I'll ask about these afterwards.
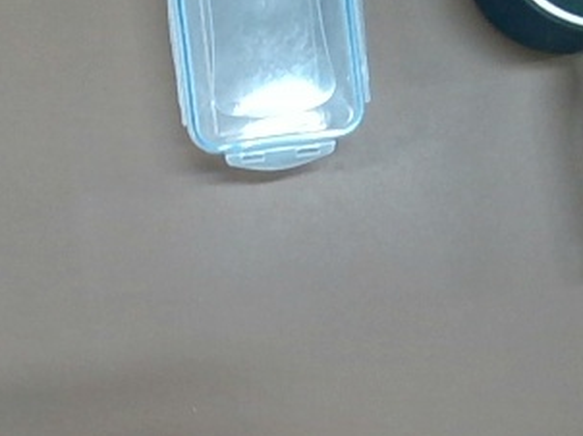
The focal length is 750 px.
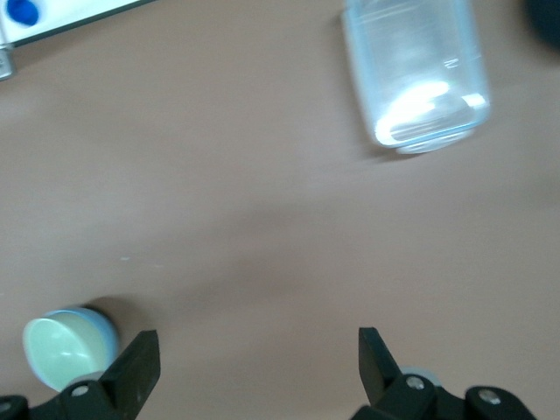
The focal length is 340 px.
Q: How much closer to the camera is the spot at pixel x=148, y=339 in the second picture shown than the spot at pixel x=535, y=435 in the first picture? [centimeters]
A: 50.0 cm
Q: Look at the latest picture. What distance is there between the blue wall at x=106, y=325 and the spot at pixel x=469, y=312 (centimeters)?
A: 56.5 cm
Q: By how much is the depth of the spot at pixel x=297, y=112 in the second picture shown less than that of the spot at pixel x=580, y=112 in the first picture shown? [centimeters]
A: 15.4 cm
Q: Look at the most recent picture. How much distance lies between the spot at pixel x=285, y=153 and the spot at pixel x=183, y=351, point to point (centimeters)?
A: 36.4 cm
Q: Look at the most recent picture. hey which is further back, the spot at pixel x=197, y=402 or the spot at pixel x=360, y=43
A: The spot at pixel x=197, y=402
